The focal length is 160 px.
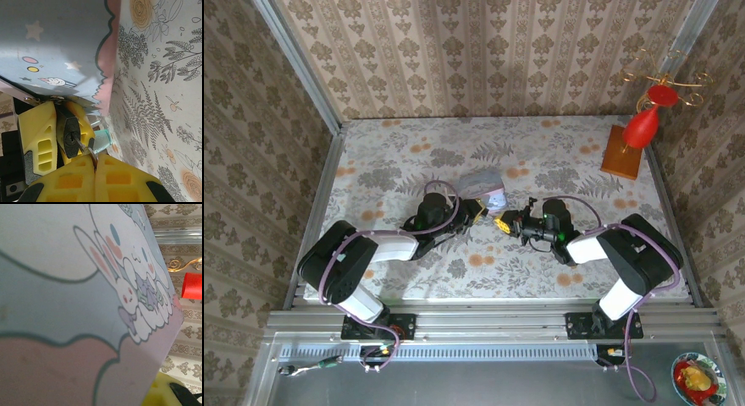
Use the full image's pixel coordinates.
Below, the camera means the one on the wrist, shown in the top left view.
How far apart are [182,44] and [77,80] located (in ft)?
0.311

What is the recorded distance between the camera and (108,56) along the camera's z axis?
2.45 inches

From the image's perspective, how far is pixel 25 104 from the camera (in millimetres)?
190

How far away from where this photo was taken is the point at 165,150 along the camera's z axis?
0.677 feet

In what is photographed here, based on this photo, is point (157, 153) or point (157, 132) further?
point (157, 153)

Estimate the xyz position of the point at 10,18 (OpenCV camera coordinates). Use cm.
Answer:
(-3.0, -2.8, 5.3)

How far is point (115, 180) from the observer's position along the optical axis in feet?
0.238

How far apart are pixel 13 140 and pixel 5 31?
0.144 metres

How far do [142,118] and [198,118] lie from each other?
10.6 cm

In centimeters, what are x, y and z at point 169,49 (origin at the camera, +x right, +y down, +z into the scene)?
(5.9, -4.4, 14.4)

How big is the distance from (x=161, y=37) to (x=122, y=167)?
122 mm

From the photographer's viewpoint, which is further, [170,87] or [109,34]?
[170,87]

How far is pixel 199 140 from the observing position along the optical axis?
0.145m

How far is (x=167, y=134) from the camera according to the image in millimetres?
191

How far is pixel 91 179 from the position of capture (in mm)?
66

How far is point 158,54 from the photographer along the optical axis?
160mm

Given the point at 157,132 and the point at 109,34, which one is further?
the point at 157,132
